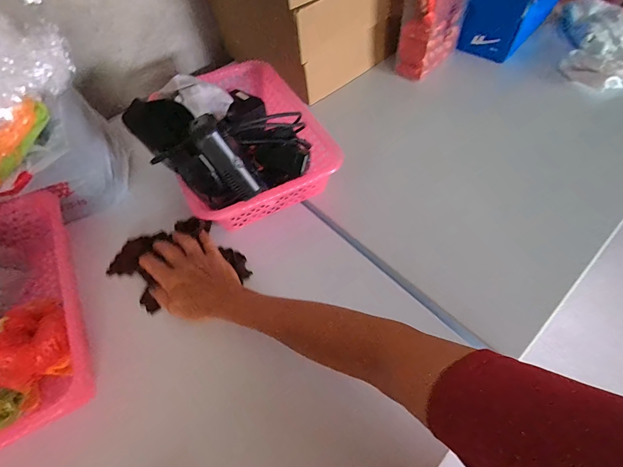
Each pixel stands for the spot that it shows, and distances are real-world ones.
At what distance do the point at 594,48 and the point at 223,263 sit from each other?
81.6 centimetres

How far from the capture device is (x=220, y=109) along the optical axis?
1.839ft

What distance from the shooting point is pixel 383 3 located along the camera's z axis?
63.4 centimetres

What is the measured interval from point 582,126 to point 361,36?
21.01 inches

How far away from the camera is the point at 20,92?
37.2 cm

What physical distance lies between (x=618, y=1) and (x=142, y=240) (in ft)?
3.640

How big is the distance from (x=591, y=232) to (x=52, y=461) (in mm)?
1364

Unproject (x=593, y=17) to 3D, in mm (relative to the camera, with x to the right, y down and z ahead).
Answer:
(581, -442, 728)

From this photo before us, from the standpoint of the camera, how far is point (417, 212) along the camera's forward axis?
0.919 meters

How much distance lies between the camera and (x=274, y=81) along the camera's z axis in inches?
23.99

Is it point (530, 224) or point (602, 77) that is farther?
point (530, 224)

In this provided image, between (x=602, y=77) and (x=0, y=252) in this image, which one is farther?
(x=602, y=77)

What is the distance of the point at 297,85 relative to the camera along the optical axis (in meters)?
0.651

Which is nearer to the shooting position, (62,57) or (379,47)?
(62,57)

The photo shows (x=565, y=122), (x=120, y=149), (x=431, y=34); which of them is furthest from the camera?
(x=565, y=122)

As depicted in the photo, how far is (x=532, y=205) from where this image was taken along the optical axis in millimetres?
1105

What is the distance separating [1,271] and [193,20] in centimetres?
56.6

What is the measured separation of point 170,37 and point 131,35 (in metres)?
0.074

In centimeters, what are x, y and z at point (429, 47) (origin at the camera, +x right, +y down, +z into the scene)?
(21.5, -33.6, 64.2)

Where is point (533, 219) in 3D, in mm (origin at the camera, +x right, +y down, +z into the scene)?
(729, -41, 1127)

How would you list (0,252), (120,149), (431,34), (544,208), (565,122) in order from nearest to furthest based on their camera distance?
(0,252) → (120,149) → (431,34) → (565,122) → (544,208)

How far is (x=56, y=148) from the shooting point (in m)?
0.416

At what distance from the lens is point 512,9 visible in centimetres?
63.4
